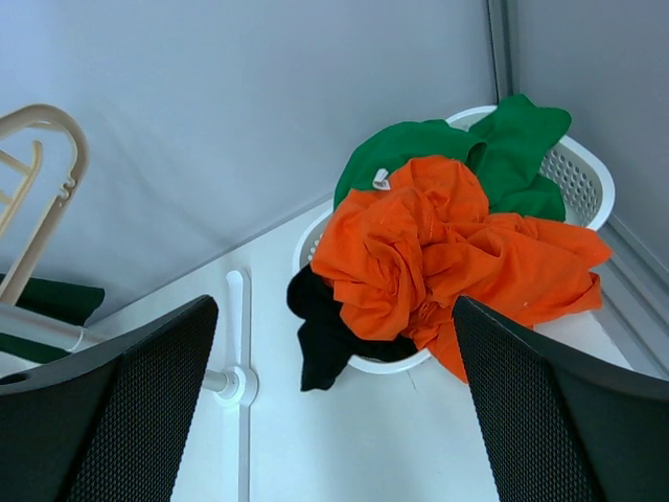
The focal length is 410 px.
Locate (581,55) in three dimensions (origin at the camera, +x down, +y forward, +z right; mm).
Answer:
(-211, 432, 259)

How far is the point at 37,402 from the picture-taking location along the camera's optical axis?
63 millimetres

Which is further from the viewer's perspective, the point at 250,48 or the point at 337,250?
the point at 250,48

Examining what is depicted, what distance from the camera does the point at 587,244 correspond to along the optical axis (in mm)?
391

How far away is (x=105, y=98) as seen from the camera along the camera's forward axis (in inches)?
18.83

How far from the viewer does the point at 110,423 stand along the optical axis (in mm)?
82

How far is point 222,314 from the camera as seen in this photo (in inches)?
26.06

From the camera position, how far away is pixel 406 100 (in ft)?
1.99

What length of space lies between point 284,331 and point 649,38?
0.52 meters

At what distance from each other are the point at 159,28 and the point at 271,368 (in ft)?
1.45

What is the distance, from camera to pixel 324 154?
63.9 centimetres

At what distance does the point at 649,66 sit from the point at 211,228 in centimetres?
60.3

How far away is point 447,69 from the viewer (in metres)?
0.58

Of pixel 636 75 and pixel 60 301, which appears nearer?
pixel 636 75

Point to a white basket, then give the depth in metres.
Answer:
[585, 178], 0.453 metres

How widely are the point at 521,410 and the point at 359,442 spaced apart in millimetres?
429

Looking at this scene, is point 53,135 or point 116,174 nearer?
point 53,135

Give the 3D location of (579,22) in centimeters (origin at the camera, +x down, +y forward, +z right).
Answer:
(-23.4, 40.9, 24.3)
